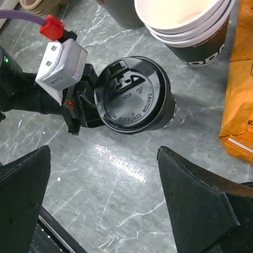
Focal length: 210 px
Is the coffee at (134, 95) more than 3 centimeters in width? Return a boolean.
true
